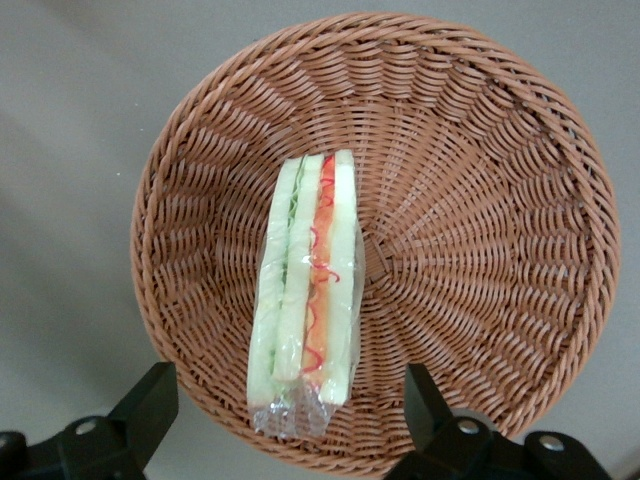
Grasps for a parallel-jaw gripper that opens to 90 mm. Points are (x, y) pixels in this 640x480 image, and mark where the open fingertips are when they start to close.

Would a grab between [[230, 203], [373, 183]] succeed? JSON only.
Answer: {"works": false, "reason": "off_balance"}

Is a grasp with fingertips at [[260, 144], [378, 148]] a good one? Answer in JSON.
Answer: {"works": false, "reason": "slips"}

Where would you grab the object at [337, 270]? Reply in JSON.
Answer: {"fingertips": [[240, 307], [371, 304]]}

